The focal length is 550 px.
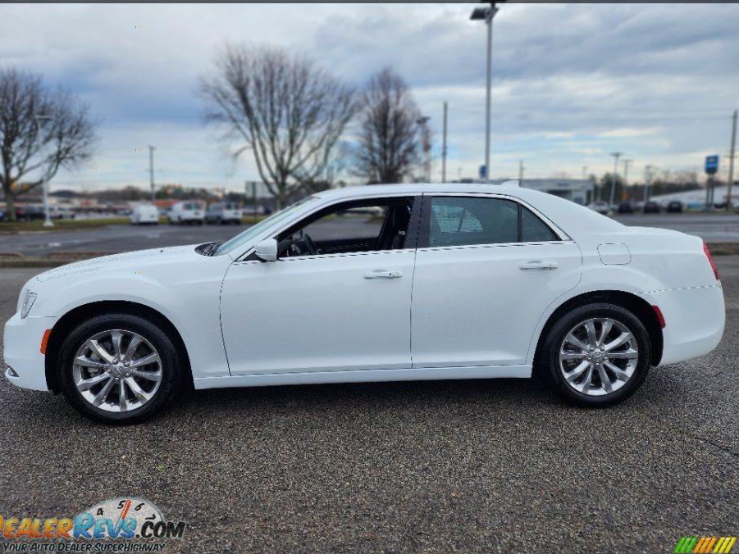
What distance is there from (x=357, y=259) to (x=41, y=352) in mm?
2142

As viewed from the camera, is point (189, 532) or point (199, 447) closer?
point (189, 532)

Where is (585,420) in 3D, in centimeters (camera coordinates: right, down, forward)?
(145, 97, 369)

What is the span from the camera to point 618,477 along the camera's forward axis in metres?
2.94

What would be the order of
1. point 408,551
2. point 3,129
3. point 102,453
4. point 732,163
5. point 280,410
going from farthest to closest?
point 732,163
point 3,129
point 280,410
point 102,453
point 408,551

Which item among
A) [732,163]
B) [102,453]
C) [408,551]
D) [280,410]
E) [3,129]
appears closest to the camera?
[408,551]

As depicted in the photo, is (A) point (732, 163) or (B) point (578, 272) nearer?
(B) point (578, 272)

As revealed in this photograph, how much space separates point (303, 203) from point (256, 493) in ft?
6.86

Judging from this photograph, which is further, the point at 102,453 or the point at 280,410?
the point at 280,410

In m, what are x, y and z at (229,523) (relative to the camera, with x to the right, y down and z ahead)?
(-0.65, 1.15, 2.54)

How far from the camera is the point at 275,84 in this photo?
34274 millimetres

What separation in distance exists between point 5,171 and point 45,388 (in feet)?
129

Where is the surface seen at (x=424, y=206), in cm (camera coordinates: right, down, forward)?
(39, -50, 394)

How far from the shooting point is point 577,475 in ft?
9.69

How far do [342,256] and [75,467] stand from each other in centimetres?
202

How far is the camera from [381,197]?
3998 millimetres

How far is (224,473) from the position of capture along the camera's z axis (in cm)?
300

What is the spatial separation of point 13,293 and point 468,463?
28.5 ft

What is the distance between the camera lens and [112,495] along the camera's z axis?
2.79 meters

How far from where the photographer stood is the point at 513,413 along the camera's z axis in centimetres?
382

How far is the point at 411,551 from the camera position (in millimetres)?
2335

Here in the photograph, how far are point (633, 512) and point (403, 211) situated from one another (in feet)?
8.05

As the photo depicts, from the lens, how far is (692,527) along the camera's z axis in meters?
2.49
